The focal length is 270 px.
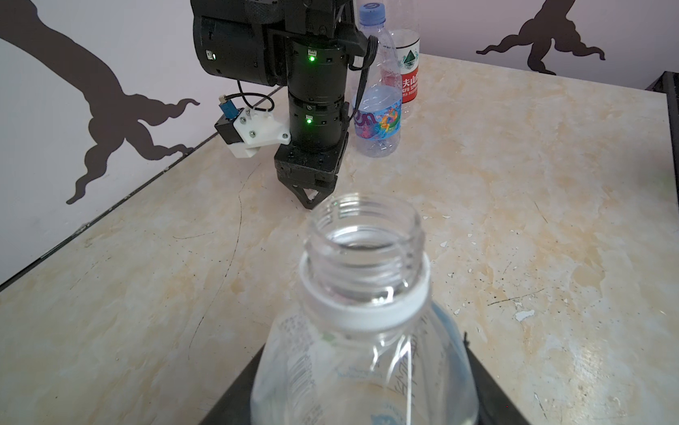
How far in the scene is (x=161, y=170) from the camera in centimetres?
53.4

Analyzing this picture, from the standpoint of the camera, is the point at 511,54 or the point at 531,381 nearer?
the point at 531,381

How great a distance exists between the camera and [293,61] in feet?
0.755

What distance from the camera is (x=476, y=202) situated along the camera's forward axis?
0.359m

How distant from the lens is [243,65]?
0.768ft

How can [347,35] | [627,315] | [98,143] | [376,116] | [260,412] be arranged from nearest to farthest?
[260,412]
[347,35]
[627,315]
[376,116]
[98,143]

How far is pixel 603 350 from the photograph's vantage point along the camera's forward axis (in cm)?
23.7

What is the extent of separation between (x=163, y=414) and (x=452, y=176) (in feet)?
1.379

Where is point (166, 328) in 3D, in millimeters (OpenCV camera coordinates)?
(-190, 120, 322)

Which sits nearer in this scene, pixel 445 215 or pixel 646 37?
pixel 445 215

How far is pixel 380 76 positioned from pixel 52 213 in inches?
20.48

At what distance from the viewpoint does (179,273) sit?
1.197ft

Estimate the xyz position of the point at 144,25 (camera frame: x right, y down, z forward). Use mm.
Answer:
(-309, -280, 450)

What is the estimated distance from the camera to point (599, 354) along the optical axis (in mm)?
236

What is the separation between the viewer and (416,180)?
0.399m

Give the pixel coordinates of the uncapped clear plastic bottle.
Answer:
[363, 370]

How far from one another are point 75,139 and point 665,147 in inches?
34.66

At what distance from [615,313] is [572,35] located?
21.94 inches
